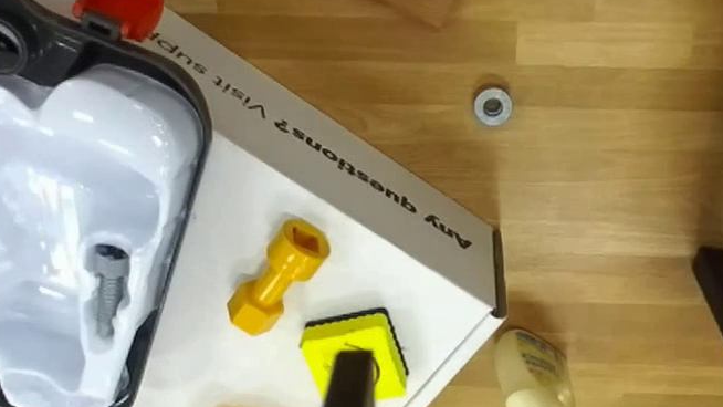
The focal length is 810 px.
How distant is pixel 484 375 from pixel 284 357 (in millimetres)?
191

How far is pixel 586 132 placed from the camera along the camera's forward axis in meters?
0.518

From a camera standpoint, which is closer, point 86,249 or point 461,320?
point 86,249

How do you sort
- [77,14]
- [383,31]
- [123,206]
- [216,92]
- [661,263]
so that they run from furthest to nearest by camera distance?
1. [661,263]
2. [383,31]
3. [216,92]
4. [123,206]
5. [77,14]

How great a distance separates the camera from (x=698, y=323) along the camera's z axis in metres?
0.565

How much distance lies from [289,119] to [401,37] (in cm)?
8.7

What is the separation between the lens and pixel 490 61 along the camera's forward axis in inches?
19.99

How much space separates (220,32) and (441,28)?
0.137 metres

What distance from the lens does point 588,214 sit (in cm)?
54.1

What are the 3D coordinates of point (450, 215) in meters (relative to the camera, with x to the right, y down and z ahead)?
(0.058, 0.008, 0.526)

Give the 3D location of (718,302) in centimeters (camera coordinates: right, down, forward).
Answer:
(22.5, 6.2, 48.8)

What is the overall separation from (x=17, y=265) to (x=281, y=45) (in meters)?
0.201

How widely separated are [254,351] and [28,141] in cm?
16.9

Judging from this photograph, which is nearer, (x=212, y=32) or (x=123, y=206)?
(x=123, y=206)

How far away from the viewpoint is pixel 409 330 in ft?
1.535

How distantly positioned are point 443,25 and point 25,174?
0.247 m

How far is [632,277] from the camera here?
557mm

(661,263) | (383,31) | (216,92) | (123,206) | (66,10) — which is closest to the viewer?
(123,206)

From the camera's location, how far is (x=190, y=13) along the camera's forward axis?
0.524 m

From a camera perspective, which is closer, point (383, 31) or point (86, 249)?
point (86, 249)

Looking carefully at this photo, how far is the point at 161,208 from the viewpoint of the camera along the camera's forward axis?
398 millimetres

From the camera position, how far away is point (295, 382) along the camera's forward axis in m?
0.496

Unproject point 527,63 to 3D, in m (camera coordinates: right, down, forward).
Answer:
(0.104, -0.086, 0.504)
